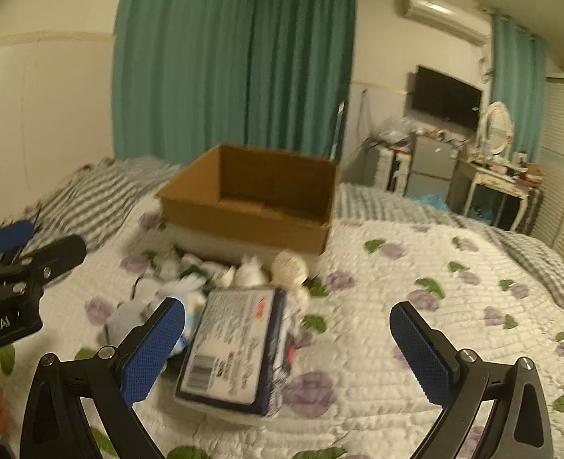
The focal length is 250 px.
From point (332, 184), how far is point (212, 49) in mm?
1470

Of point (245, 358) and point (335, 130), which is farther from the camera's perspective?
point (335, 130)

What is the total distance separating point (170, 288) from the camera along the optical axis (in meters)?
0.249

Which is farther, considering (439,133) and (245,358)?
(439,133)

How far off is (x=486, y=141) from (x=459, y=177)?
1.652 feet

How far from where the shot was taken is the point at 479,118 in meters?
1.567

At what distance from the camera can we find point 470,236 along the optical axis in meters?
0.423

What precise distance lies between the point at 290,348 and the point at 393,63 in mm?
2327

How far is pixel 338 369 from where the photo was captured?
19.3 cm

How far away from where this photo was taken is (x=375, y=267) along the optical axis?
0.347 metres

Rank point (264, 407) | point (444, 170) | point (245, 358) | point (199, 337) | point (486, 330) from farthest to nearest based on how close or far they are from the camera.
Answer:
point (444, 170), point (486, 330), point (199, 337), point (245, 358), point (264, 407)

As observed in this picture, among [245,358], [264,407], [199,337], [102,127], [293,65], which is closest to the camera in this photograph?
[264,407]

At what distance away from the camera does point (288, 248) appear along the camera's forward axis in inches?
11.18

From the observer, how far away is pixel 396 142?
1.661 metres

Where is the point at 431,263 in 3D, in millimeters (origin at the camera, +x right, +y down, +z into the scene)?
(240, 55, 343)

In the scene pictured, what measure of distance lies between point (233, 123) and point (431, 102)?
1.731m

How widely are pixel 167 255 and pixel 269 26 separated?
7.622ft

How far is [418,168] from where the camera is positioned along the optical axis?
1.648 metres

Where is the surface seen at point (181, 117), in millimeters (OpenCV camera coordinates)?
(-557, -617, 1191)

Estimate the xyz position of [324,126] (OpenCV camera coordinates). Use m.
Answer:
(0.378, -0.930, 2.088)

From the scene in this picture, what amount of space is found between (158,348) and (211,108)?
1.701m

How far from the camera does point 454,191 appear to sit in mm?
1846

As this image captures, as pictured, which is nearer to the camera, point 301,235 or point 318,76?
point 301,235
